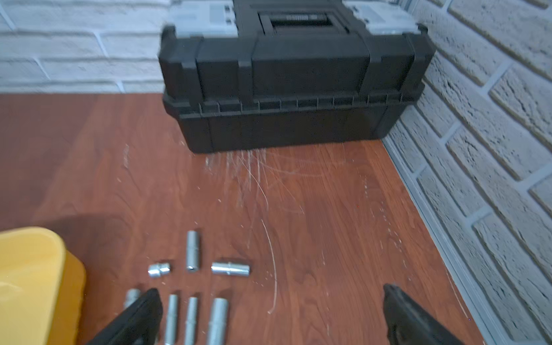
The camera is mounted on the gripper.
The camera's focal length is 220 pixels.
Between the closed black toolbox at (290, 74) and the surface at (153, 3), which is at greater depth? The surface at (153, 3) is further.
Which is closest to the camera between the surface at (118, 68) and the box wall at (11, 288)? The box wall at (11, 288).
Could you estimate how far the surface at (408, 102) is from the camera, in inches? Looks like 15.3 inches.
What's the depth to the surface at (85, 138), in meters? 0.431 meters, roughly.
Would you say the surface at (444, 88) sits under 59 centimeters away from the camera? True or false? true
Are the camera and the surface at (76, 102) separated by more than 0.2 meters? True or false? true
